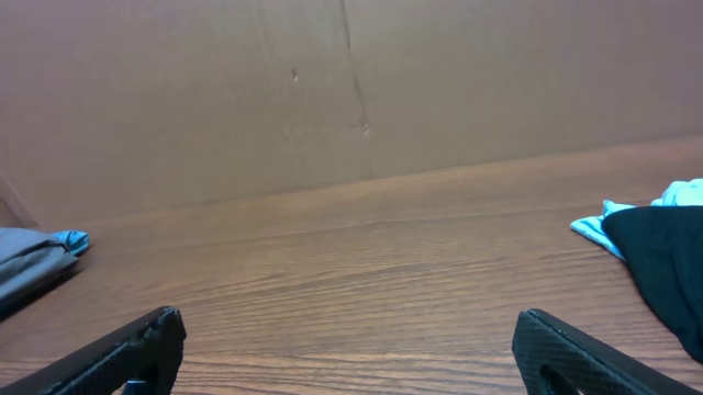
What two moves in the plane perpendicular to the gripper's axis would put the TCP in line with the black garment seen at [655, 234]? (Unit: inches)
11.0 to the right, 3.8 down
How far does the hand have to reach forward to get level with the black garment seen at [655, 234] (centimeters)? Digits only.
21.1
